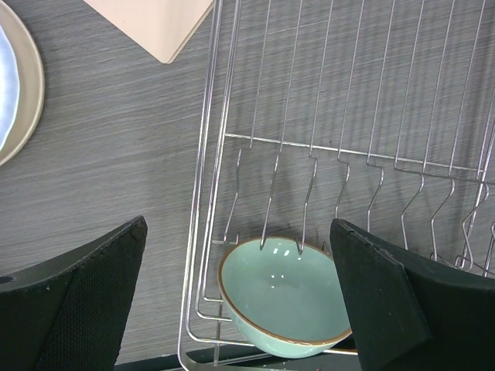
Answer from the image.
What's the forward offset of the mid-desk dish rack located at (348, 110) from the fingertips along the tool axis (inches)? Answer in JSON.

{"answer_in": 7.5}

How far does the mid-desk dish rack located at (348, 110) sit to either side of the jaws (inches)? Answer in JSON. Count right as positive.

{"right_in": 4.4}

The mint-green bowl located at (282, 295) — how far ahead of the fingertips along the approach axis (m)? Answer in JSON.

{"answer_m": 0.016}

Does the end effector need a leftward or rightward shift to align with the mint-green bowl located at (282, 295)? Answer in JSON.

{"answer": "right"}

